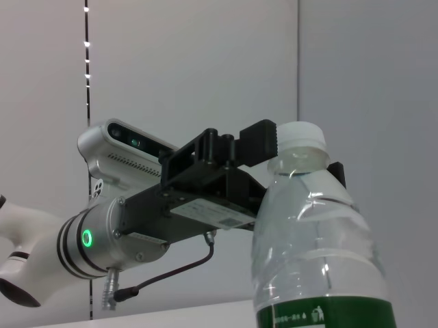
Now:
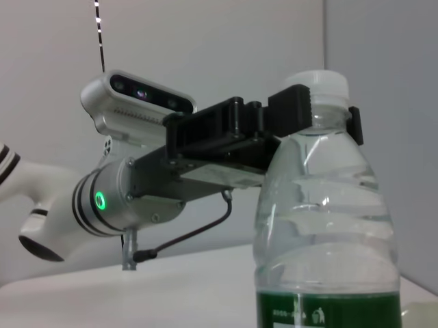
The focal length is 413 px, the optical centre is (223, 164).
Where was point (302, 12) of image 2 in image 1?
[278, 82]
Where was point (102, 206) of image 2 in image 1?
[88, 244]
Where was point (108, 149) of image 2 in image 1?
[98, 191]
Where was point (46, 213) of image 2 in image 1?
[26, 256]
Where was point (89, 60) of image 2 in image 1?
[75, 113]
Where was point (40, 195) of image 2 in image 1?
[22, 238]
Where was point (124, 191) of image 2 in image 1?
[112, 228]
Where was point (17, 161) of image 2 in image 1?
[3, 203]
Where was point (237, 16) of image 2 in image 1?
[219, 82]
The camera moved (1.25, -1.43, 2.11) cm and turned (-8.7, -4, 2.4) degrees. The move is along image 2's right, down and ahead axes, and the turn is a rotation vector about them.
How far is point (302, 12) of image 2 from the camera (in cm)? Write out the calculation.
In image 1: (278, 82)
Lens distortion: small
Without the rotation = (278, 82) rotated by (8.7, 4, -2.4) degrees = (306, 10)
Disparity in x = 306 - 302 = 4 px, too small to triangulate
Depth by eye: about 79.5 cm
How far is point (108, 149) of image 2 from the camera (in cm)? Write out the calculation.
In image 1: (98, 191)
Lens distortion: small
Without the rotation = (98, 191) rotated by (8.7, 4, -2.4) degrees = (129, 133)
Disparity in x = 129 - 108 = 21 px
Pixels from centre = 129 - 223 = -94 px
Depth = (focal length * move right - pixels from centre * move ahead) / disparity = (413 * 1.25 - (-94) * 2.11) / 21 = (516.25 - (-198.34)) / 21 = 714.59 / 21 = 34.0 cm
